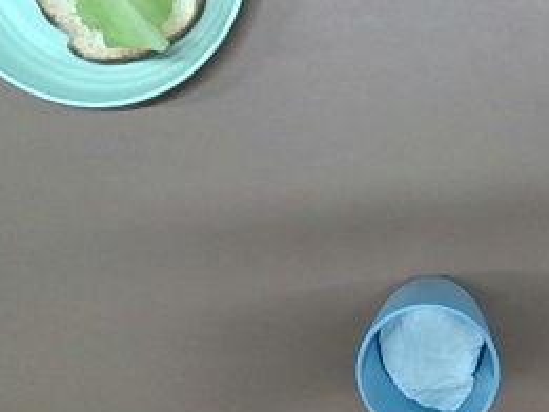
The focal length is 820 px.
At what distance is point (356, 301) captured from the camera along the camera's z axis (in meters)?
0.55

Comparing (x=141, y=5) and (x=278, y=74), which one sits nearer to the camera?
(x=141, y=5)

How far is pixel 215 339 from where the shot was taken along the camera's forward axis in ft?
1.89

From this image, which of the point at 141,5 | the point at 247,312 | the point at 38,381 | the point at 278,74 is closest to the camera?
the point at 141,5

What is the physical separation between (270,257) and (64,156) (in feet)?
0.50

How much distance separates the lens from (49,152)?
574mm

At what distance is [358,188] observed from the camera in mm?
537

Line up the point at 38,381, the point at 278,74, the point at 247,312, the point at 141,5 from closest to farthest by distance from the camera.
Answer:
the point at 141,5 → the point at 278,74 → the point at 247,312 → the point at 38,381

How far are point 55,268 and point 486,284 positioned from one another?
0.956ft

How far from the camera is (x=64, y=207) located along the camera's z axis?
0.58m

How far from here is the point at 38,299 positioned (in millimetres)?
595

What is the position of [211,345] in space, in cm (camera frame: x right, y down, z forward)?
(-4.1, 9.5, 57.7)

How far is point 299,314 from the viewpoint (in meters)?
0.56

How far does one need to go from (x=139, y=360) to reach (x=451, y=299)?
0.757ft

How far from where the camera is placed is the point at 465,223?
526 millimetres

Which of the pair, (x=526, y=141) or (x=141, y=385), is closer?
(x=526, y=141)

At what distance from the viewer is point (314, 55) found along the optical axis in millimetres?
527

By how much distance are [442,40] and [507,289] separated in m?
0.17

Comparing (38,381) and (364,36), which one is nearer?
(364,36)

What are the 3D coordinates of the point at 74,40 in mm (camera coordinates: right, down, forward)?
(-122, -104, 535)

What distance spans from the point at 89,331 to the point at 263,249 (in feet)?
0.44

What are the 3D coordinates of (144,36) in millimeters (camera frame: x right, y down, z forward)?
(-74, -100, 496)

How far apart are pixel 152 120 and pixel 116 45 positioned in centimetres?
6.5
